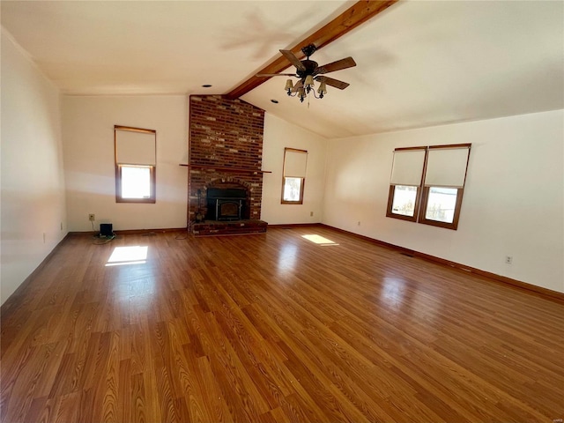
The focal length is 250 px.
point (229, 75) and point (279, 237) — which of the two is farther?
point (279, 237)

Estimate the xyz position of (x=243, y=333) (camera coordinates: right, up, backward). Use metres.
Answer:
(-0.34, -1.07, -2.21)

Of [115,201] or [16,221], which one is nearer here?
[16,221]

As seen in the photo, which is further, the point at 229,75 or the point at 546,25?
the point at 229,75

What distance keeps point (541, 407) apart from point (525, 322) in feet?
4.75

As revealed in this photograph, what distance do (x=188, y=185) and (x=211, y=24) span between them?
3763 millimetres

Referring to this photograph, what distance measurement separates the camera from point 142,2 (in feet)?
6.69

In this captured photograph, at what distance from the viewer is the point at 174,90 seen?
16.3 feet

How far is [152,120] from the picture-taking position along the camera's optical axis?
5.25 meters

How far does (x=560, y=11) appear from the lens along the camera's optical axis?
2.01 m

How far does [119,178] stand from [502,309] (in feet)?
21.6

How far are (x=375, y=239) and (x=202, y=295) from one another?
4.37m

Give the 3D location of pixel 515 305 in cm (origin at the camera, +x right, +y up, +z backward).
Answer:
(293, -118, -316)

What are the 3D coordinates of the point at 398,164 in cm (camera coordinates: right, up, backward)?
(250, 101, -538)

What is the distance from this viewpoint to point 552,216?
136 inches

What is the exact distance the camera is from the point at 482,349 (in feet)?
7.33

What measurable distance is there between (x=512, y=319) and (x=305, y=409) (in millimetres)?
2761

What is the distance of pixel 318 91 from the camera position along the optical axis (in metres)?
2.99

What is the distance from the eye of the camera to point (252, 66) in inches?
153

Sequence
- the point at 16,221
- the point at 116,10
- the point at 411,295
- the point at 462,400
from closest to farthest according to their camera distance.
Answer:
the point at 462,400 → the point at 116,10 → the point at 16,221 → the point at 411,295

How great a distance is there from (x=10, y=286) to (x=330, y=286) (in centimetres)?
342

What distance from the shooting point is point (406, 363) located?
6.50ft

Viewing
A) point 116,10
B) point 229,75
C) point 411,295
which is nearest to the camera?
point 116,10
